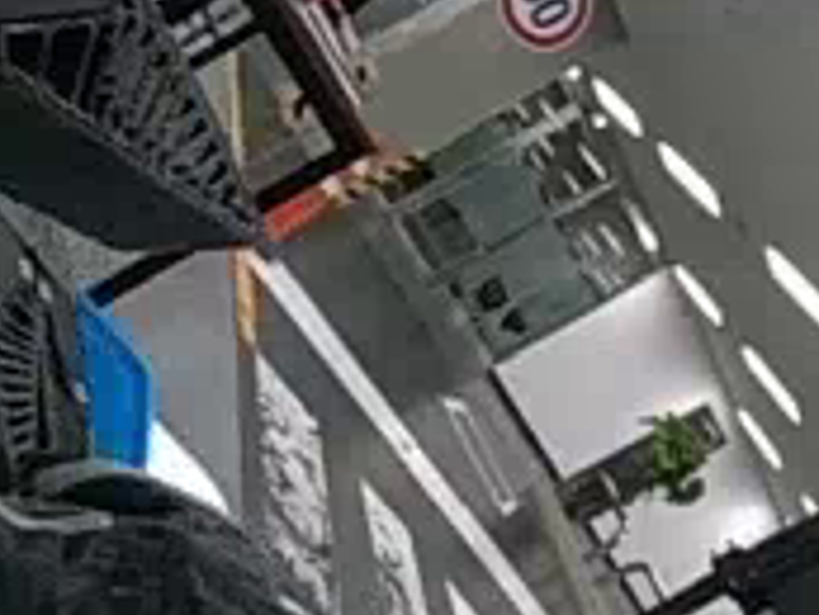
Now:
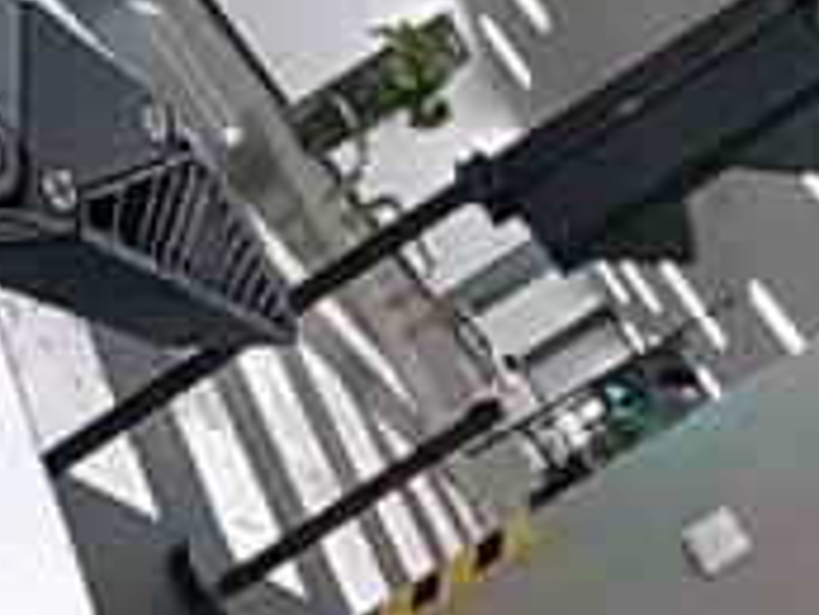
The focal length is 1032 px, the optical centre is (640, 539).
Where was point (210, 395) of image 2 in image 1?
out of view
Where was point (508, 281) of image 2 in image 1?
out of view
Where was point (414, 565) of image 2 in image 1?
out of view
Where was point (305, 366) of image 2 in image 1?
out of view
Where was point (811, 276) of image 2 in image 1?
out of view
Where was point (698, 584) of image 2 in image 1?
out of view
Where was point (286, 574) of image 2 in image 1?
out of view
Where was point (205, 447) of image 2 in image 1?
out of view
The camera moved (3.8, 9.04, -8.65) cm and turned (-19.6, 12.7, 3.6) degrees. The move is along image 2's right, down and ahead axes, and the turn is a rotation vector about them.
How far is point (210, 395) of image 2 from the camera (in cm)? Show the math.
Match in image 1: out of view, so can't triangulate
Depth by eye ≈ 359.0 cm
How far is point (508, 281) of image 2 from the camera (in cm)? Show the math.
Match in image 1: out of view, so can't triangulate
Depth by eye ≈ 991.0 cm
